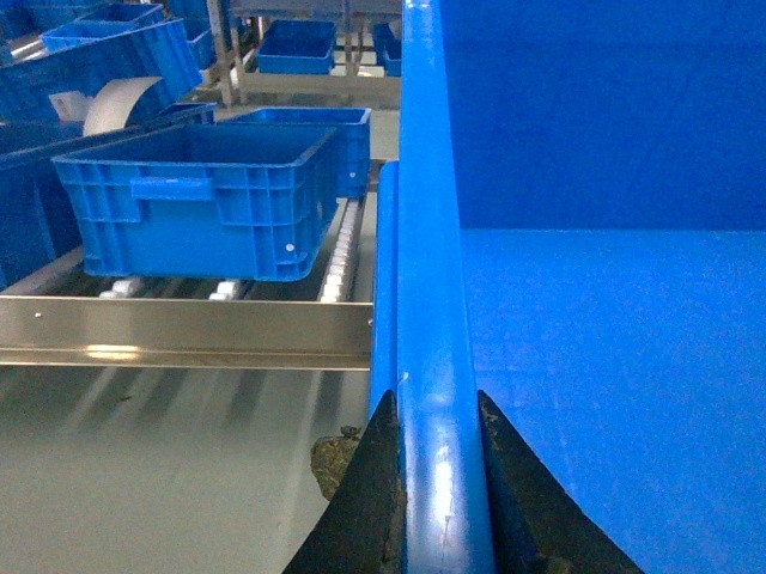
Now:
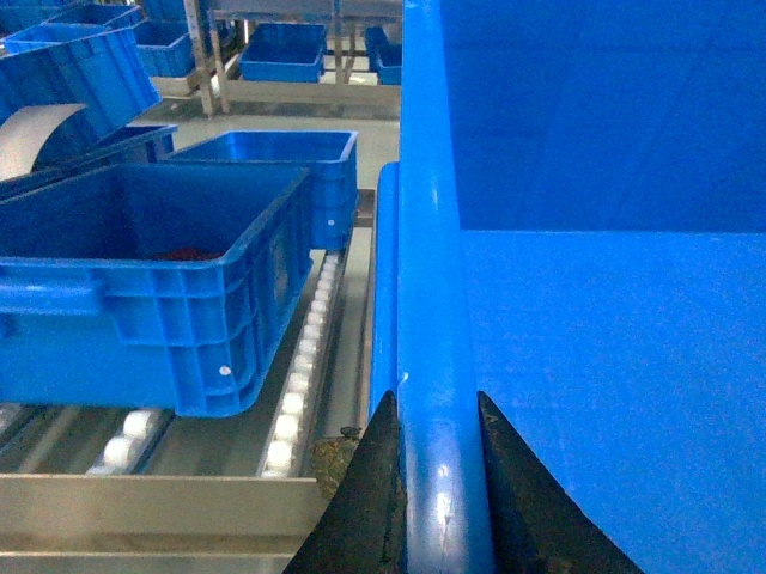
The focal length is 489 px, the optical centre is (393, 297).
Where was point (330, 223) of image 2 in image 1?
[352, 175]
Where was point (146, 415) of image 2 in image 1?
[232, 283]
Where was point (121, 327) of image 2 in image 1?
[223, 211]
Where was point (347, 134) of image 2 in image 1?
[362, 110]
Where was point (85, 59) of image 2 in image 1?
[153, 43]
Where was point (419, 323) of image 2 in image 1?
moved
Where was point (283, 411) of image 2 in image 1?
[327, 283]
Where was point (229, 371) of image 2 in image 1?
[292, 248]
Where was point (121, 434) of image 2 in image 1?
[216, 293]
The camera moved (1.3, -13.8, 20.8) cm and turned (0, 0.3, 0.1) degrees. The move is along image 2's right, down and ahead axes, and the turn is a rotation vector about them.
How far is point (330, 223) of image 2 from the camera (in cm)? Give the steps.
Match in image 1: (352, 175)
Lens distortion: small
Corrected for the turn = (352, 175) rotated by (0, -0.3, -0.1) degrees = (349, 175)
Shift in y = 175 − 223 = -48 px
Pixels from centre = 175 − 297 = -122 px
Depth = (focal length × move down − pixels from centre × move ahead) ÷ shift = (489 × (-13.8) − (-122) × 20.8) ÷ (-48) = (-6748.2 − (-2537.6)) ÷ (-48) = -4210.6 ÷ (-48) = 87.7 cm
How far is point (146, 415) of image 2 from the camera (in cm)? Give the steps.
Match in image 1: (232, 283)
Lens distortion: small
Corrected for the turn = (232, 283) rotated by (0, -0.3, -0.1) degrees = (229, 283)
Shift in y = 283 − 415 = -132 px
Pixels from centre = 283 − 297 = -14 px
Depth = (focal length × move down − pixels from centre × move ahead) ÷ shift = (489 × (-13.8) − (-14) × 20.8) ÷ (-132) = (-6748.2 − (-291.2)) ÷ (-132) = -6457 ÷ (-132) = 48.9 cm
